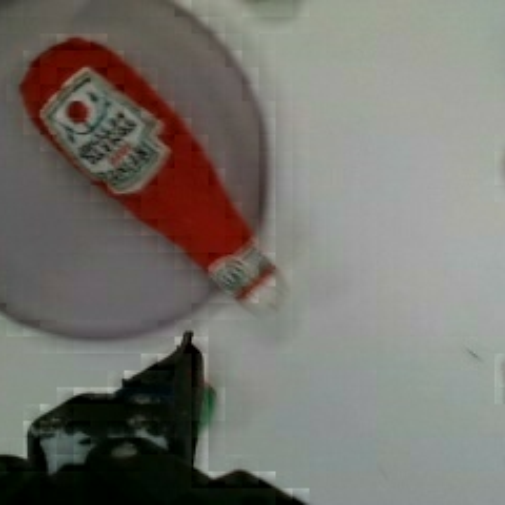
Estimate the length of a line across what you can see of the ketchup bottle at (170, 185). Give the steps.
Physical span ≈ 21.4 cm
Opposite edges: (41, 55), (277, 292)
Apparent span = √((277 - 41)² + (292 - 55)²) = 334 px
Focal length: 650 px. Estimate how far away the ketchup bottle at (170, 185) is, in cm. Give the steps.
Depth = focal length · physical span / apparent span = 650 · 21.4 / 334 = 41.6 cm
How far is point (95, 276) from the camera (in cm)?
43.6
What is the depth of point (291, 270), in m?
0.443
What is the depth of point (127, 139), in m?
0.404
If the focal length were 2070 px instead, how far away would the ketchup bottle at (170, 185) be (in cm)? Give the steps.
Depth = focal length · physical span / apparent span = 2070 · 21.4 / 334 = 132.6 cm
